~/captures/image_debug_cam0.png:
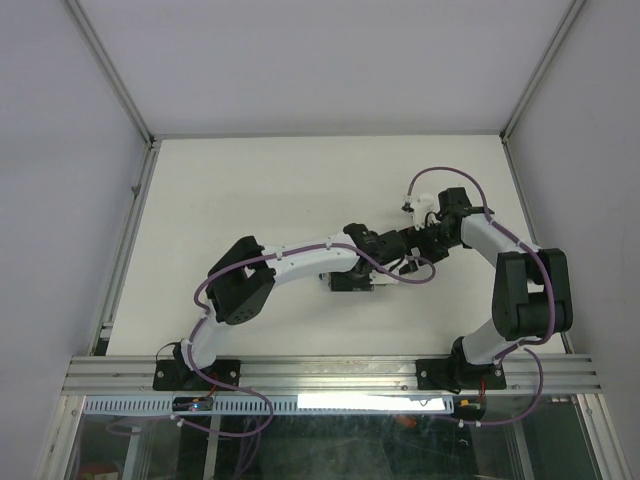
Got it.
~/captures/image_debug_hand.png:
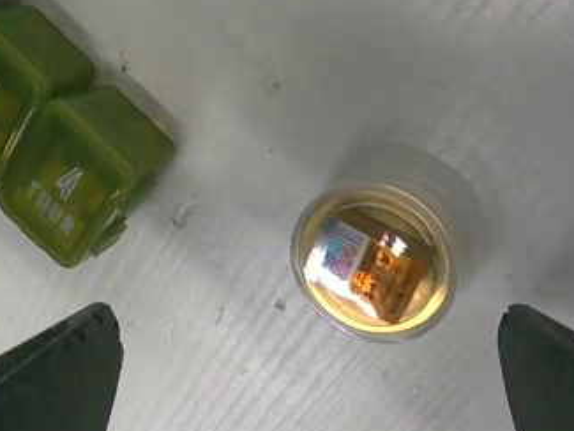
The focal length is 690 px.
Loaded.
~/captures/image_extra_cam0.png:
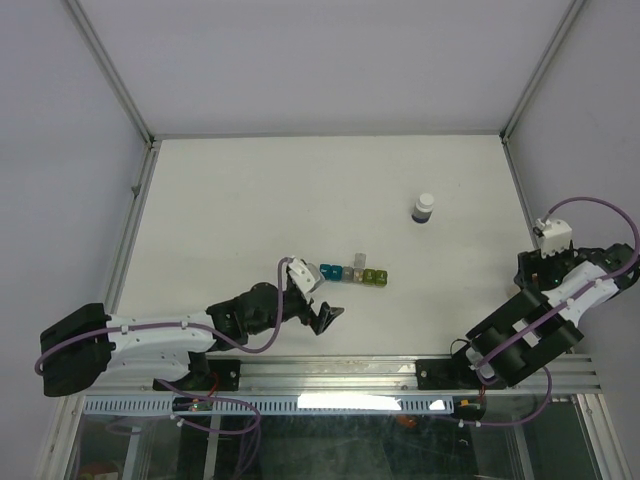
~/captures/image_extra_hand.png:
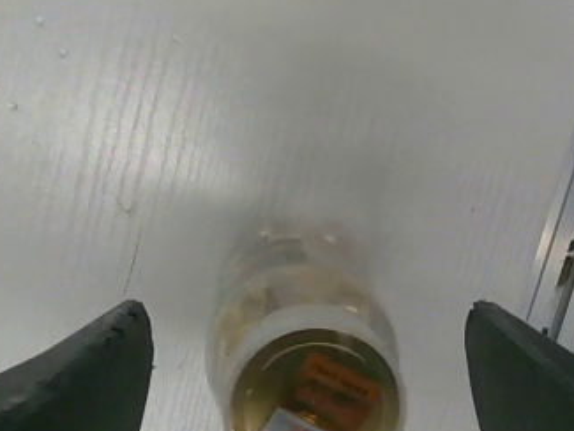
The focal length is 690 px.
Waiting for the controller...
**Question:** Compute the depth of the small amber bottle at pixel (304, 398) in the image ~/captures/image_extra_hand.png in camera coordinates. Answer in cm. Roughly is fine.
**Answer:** Approx. 15 centimeters.

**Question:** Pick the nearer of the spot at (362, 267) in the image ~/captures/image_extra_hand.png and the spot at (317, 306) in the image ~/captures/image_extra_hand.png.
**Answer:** The spot at (317, 306) in the image ~/captures/image_extra_hand.png.

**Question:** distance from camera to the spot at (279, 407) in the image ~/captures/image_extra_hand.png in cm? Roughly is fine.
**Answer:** Approx. 15 centimeters.

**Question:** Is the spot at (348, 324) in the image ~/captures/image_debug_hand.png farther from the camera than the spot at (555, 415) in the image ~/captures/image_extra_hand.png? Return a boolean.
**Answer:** True

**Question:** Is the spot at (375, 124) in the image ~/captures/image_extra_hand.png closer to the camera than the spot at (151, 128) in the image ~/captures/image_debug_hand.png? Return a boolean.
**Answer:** False

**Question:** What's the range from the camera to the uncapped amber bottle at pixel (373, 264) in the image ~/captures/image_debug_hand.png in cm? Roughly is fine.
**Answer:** Approx. 15 centimeters.

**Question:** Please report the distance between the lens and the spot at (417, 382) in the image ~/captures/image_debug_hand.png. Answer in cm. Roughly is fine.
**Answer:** Approx. 18 centimeters.

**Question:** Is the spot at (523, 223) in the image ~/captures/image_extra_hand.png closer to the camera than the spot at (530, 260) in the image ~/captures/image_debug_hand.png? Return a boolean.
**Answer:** False

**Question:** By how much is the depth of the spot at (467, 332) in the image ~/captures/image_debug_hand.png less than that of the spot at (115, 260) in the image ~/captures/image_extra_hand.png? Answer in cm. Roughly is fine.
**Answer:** 7 centimeters.

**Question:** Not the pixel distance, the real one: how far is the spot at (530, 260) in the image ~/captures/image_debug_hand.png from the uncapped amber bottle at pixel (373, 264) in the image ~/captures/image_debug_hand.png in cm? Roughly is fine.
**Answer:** Approx. 4 centimeters.

